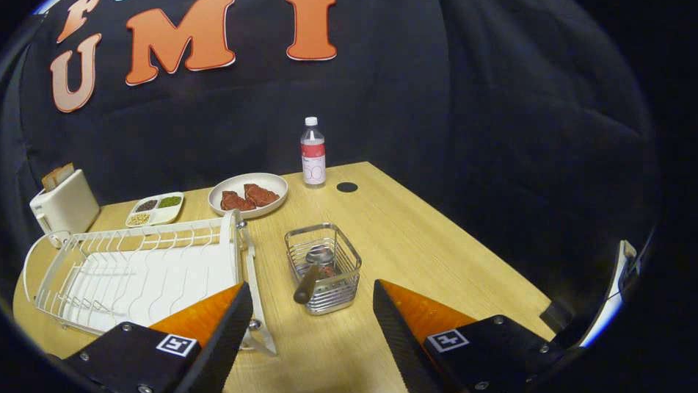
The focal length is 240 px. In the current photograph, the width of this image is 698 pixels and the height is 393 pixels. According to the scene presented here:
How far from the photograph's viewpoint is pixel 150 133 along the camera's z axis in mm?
500

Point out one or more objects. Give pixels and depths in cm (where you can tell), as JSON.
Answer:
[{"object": "basket", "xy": [324, 269]}, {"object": "white dish rack", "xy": [140, 275], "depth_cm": 28.2}]

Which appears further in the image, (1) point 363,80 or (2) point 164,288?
(1) point 363,80

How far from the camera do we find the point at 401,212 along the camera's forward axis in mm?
508

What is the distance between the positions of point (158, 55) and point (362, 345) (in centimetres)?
86.0

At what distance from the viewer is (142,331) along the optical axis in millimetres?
54

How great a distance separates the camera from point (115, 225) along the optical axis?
1.280 feet

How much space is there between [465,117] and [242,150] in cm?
73.9

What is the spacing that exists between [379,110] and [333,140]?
0.637ft

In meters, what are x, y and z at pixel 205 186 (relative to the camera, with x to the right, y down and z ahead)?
(-0.441, -0.034, 0.651)

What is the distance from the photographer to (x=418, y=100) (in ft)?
2.413

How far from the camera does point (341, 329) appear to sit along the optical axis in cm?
26.0

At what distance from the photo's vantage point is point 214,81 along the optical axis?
50.9 cm

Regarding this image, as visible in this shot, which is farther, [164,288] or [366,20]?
[366,20]

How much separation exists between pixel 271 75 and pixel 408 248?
0.604 metres

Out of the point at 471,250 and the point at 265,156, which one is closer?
the point at 471,250

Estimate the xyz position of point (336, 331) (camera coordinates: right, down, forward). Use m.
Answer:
(-0.007, 0.194, 0.257)

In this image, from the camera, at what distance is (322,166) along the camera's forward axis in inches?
23.21
